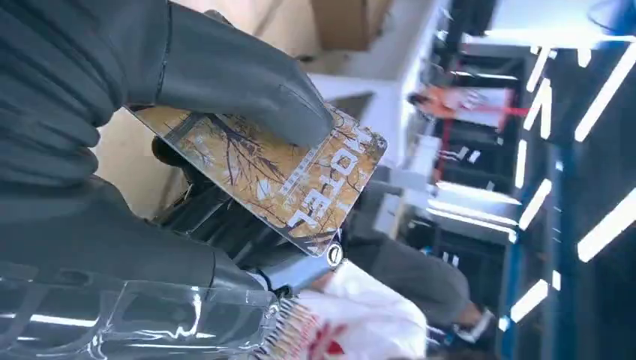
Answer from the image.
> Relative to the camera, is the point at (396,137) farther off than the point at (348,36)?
No
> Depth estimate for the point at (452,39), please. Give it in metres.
Roughly 0.751 m
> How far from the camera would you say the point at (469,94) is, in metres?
Roughly 0.609 m
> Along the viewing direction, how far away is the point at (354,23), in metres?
Roughly 0.657 m
